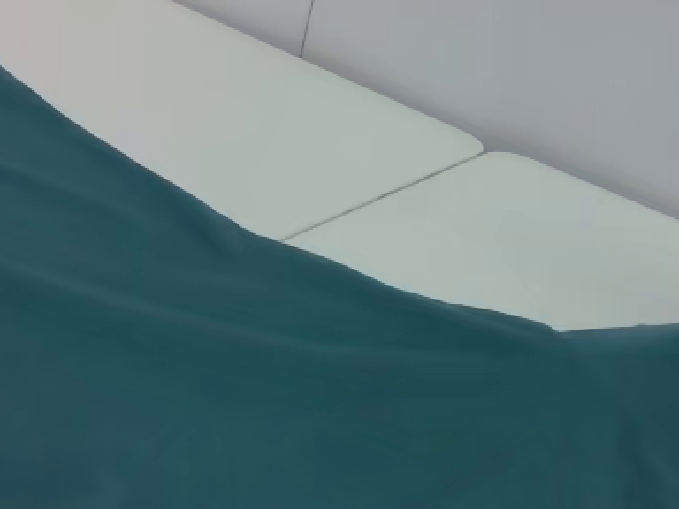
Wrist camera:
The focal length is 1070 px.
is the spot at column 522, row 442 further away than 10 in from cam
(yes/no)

Yes

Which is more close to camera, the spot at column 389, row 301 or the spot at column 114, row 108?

spot at column 389, row 301

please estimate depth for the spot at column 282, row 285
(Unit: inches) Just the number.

20.8

